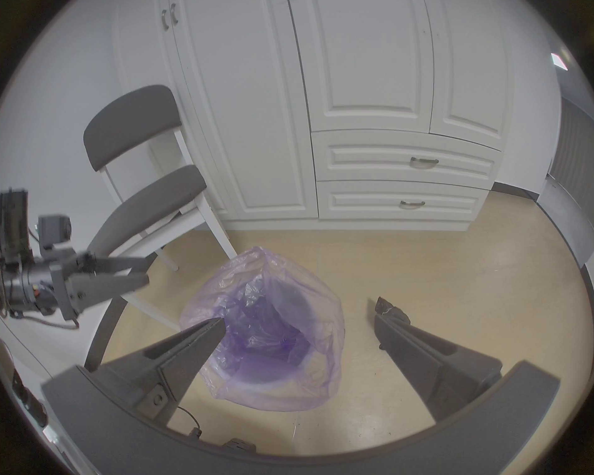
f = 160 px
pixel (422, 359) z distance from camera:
46 mm.
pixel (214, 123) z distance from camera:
471 mm.
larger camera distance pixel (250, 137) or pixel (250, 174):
Pixel (250, 174).
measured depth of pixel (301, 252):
705 mm.
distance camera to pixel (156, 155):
571 mm.
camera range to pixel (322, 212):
693 mm.
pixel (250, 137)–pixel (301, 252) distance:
497 mm.
